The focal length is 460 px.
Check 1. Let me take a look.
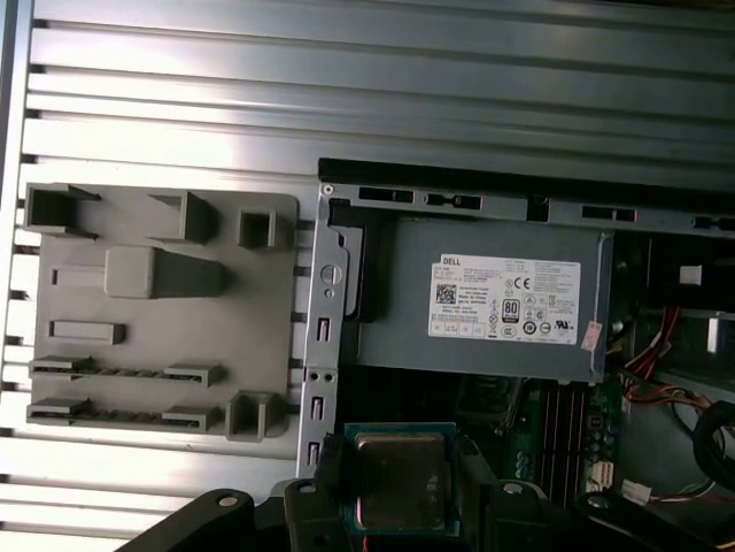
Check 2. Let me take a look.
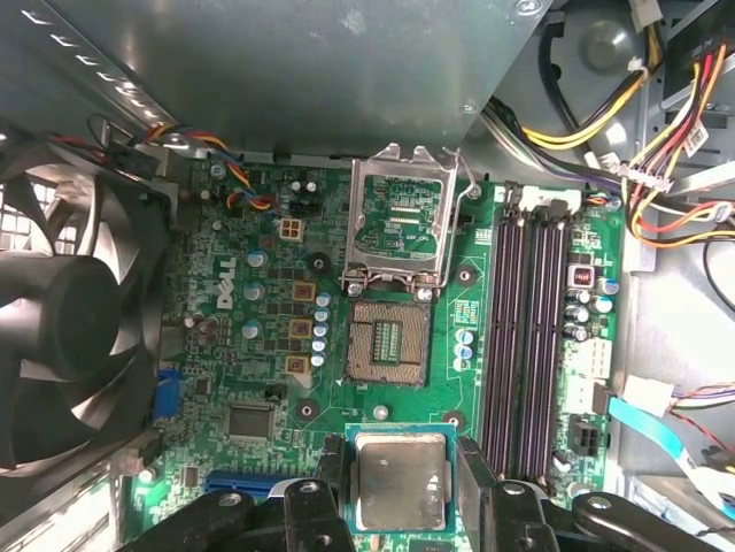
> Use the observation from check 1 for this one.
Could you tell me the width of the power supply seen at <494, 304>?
~79 mm
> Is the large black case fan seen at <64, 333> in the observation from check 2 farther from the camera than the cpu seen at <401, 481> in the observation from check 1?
no
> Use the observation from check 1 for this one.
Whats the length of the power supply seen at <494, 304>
~116 mm
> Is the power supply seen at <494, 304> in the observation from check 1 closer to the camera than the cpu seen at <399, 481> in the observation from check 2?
no
